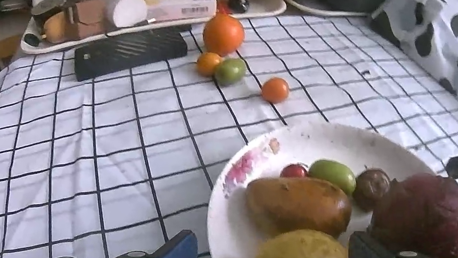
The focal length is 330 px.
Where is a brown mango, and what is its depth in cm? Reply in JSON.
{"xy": [298, 205], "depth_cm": 21.5}
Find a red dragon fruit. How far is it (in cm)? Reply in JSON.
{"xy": [425, 218], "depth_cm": 18.3}
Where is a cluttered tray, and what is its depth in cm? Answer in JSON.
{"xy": [153, 11], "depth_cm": 42.2}
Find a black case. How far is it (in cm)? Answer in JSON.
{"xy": [129, 55], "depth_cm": 36.3}
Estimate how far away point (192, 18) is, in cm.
43.1
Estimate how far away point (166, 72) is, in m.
0.364
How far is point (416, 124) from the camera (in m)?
0.360
